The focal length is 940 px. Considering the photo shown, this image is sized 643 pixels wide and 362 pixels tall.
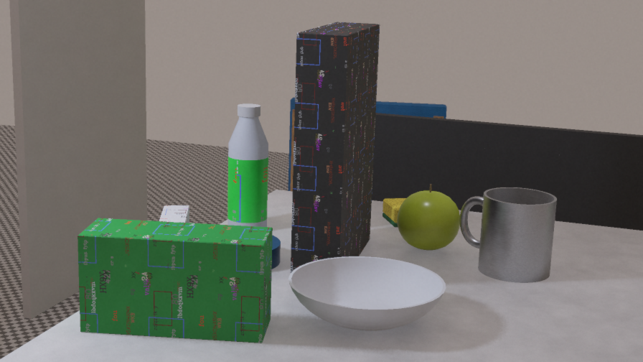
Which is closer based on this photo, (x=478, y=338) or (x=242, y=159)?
(x=478, y=338)

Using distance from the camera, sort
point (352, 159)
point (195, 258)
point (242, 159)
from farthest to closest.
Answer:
point (242, 159), point (352, 159), point (195, 258)

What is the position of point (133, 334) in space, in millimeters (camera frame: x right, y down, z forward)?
(-180, 147, 900)

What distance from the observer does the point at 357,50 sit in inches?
40.78

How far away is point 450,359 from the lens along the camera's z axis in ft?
2.857

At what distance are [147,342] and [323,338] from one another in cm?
16.8

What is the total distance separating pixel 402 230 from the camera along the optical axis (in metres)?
1.181

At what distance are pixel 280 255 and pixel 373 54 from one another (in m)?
0.268

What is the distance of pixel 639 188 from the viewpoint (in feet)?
4.886

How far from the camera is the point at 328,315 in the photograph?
35.52 inches

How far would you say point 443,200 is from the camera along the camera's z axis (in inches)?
46.20

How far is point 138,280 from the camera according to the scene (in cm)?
88.7

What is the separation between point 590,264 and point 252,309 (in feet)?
1.592

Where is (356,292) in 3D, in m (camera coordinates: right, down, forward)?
(0.038, 0.121, 1.013)

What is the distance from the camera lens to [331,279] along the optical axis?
40.00 inches

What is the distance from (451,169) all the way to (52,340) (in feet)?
2.813

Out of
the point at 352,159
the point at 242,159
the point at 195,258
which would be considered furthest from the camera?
the point at 242,159

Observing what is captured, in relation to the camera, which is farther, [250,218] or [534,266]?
[250,218]

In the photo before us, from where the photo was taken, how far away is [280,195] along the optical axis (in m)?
1.450

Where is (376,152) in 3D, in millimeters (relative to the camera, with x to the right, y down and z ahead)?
(94, -49, 1613)

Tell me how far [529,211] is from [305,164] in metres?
0.264

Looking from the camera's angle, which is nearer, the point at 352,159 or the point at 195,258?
the point at 195,258

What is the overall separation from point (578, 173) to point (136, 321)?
2.846 ft
